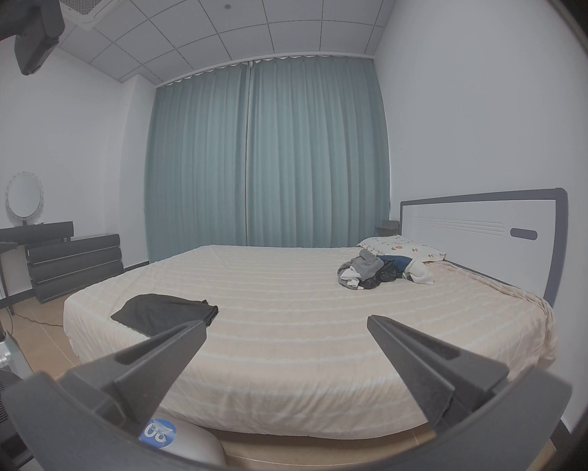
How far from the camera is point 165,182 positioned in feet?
6.674

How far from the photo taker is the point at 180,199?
205.4 centimetres

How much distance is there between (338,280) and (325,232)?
1205 millimetres

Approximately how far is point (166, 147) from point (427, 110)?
304.7 centimetres

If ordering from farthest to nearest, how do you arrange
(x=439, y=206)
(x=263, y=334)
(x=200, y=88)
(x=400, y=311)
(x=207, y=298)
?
(x=200, y=88)
(x=439, y=206)
(x=207, y=298)
(x=400, y=311)
(x=263, y=334)

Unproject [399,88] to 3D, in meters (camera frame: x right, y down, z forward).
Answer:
(1.121, -1.511, 1.358)

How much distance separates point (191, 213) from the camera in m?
2.072

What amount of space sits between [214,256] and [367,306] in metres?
1.159

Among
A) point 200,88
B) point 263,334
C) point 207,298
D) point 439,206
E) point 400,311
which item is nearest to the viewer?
point 263,334

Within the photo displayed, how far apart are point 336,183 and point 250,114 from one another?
4.426 ft

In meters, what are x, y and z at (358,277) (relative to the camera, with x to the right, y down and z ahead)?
(0.279, 0.180, 0.741)

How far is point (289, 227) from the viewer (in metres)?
2.033

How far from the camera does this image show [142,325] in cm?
37.5

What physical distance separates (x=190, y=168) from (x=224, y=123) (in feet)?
2.399

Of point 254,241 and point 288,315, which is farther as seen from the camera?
point 254,241

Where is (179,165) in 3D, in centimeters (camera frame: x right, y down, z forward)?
(-151.5, -93.8, 199.7)

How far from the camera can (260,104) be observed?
185.2 centimetres

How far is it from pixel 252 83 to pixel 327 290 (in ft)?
8.273

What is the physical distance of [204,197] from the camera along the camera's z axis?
6.680 ft

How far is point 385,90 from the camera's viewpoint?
1627mm

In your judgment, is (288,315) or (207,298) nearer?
(288,315)

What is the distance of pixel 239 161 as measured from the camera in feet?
6.428

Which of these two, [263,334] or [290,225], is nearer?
[263,334]
